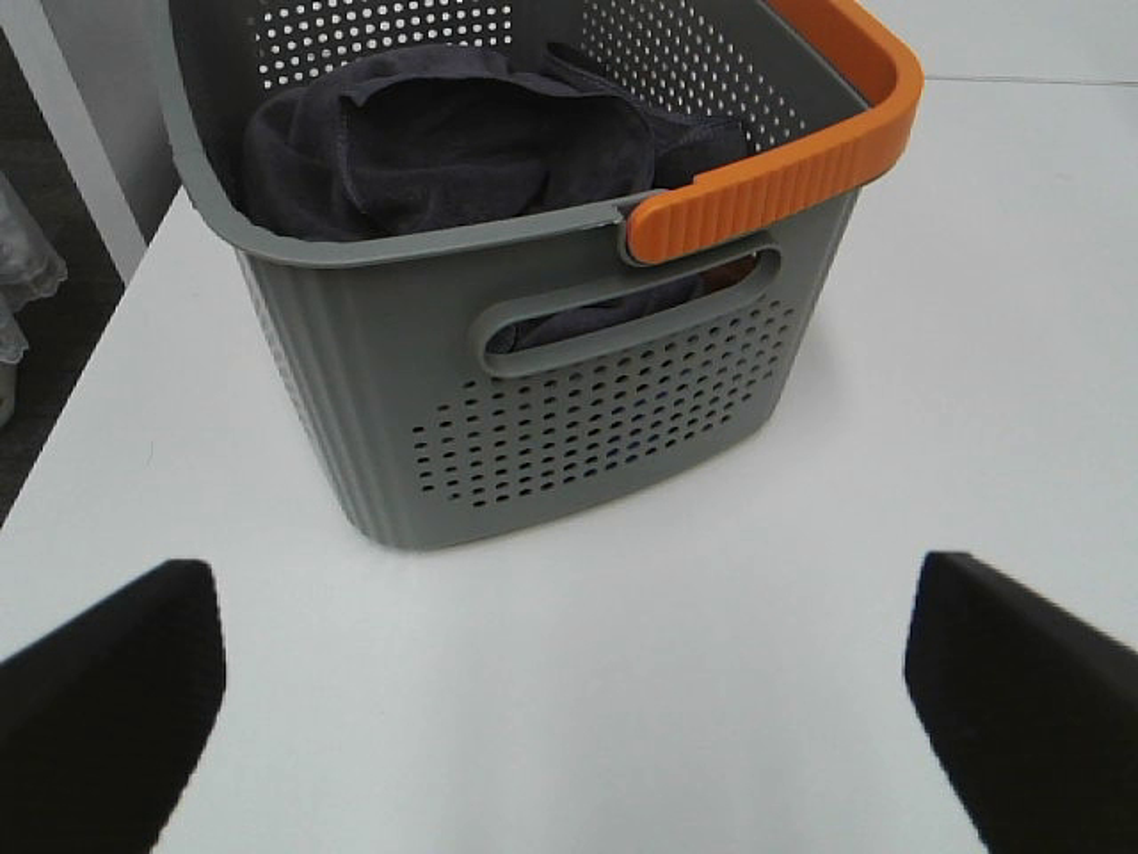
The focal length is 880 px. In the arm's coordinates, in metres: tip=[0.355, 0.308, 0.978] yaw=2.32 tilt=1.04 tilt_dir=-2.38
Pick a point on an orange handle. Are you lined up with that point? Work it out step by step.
Orange handle: at (783, 177)
Going straight down, the gripper lands: below the picture
Error right in the picture ≈ 0.071 m
Error up in the picture ≈ 0.184 m
Picture right, in the arm's axes = (cos(yaw), sin(yaw)) = (cos(2.32), sin(2.32)) = (-0.681, 0.732)
Picture up, in the arm's axes = (-sin(yaw), cos(yaw)) = (-0.732, -0.681)
Move = error right × picture right + error up × picture up = 0.071 × (-0.681, 0.732) + 0.184 × (-0.732, -0.681) = (-0.183, -0.073) m
Target = tip + move = (0.355, 0.308) + (-0.183, -0.073) = (0.172, 0.235) m
Length of the move = √((-0.183)² + (-0.073)²) = 0.197 m
Lined up (within 0.02 m)? 0.197 ≥ 0.02, so no
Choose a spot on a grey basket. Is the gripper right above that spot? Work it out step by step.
Grey basket: at (589, 401)
Going straight down, the gripper lands: below the picture
Error right in the picture ≈ 0.010 m
Error up in the picture ≈ 0.164 m
Picture right, in the arm's axes = (cos(yaw), sin(yaw)) = (cos(2.32), sin(2.32)) = (-0.681, 0.732)
Picture up, in the arm's axes = (-sin(yaw), cos(yaw)) = (-0.732, -0.681)
Move = error right × picture right + error up × picture up = 0.010 × (-0.681, 0.732) + 0.164 × (-0.732, -0.681) = (-0.127, -0.104) m
Target = tip + move = (0.355, 0.308) + (-0.127, -0.104) = (0.228, 0.204) m
Length of the move = √((-0.127)² + (-0.104)²) = 0.164 m
Lined up (within 0.02 m)? 0.164 ≥ 0.02, so no
